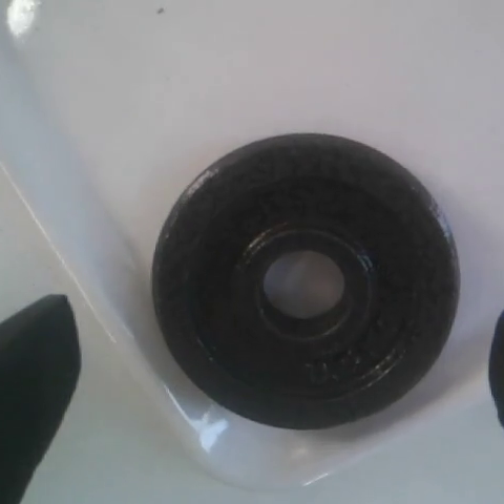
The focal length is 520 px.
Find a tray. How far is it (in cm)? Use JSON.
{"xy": [270, 85], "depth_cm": 17.4}
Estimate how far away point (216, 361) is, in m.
0.164
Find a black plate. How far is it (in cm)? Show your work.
Location: (217, 285)
Edge pixels: (167, 342), (442, 220)
Size in the image = sqrt((442 - 167)^2 + (342 - 220)^2) = 301 px
True size ≈ 9.3 cm
Depth = focal length * true size / size in the image = 520 * 9.3 / 301 = 16.1 cm
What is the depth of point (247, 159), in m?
0.151
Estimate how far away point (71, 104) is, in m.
0.176
